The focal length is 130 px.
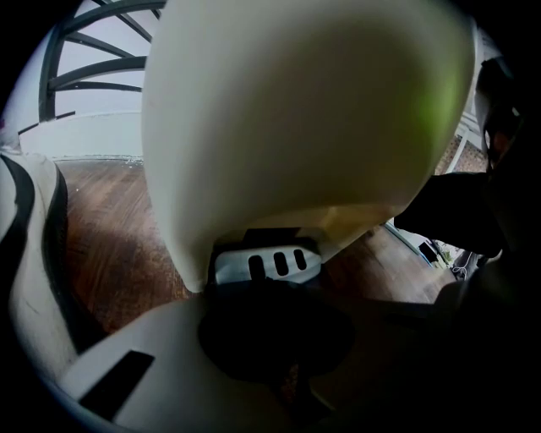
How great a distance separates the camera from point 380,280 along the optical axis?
0.21 meters

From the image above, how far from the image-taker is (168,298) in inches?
3.08

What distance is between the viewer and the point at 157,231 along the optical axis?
0.370ft

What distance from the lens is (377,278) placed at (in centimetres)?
21.4

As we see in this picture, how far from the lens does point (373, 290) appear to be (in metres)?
0.18

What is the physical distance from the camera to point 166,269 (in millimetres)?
93
